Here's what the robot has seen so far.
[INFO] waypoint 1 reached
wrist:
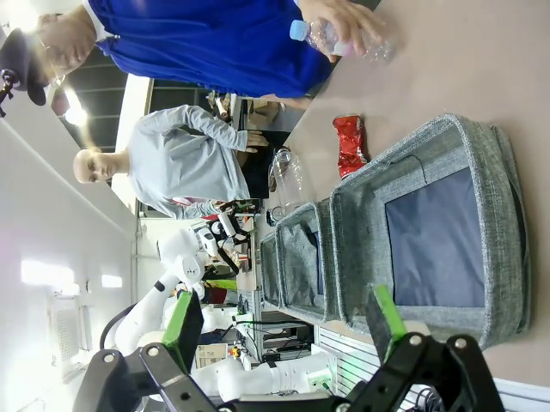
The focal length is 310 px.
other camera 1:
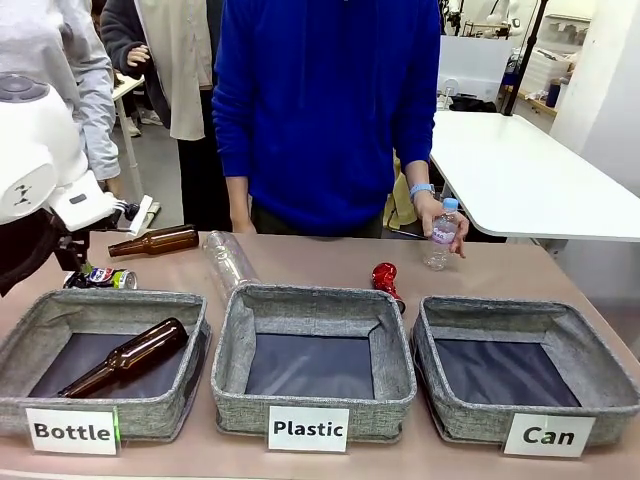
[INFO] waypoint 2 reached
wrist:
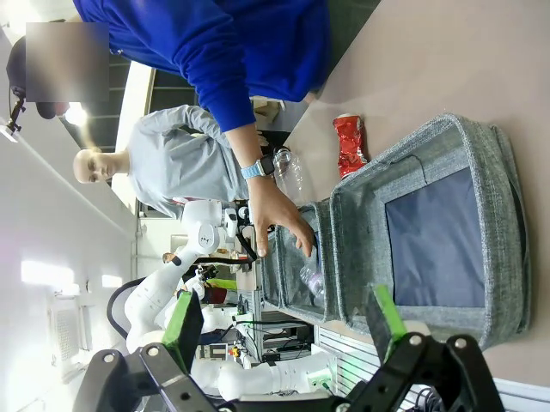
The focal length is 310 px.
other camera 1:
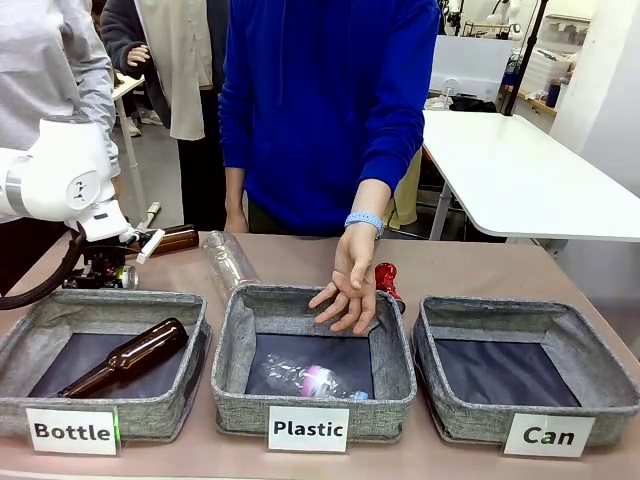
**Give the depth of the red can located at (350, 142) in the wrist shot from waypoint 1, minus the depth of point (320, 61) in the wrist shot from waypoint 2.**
-11cm

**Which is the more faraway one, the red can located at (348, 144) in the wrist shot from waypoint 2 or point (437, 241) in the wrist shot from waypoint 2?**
the red can located at (348, 144) in the wrist shot from waypoint 2

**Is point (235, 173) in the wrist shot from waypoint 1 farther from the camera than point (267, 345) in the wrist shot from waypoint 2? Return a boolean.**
false

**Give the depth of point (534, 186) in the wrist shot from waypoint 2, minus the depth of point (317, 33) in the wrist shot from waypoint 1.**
-18cm

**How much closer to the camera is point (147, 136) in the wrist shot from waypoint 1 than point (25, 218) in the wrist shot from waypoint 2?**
70cm

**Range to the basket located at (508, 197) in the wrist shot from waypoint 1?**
22cm

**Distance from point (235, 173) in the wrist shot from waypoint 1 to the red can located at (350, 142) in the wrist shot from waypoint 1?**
80cm

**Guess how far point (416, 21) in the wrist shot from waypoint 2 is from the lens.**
37cm

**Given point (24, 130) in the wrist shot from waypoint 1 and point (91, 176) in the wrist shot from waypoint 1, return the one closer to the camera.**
point (91, 176) in the wrist shot from waypoint 1

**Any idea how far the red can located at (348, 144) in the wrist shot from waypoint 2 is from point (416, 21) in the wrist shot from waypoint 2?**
25cm

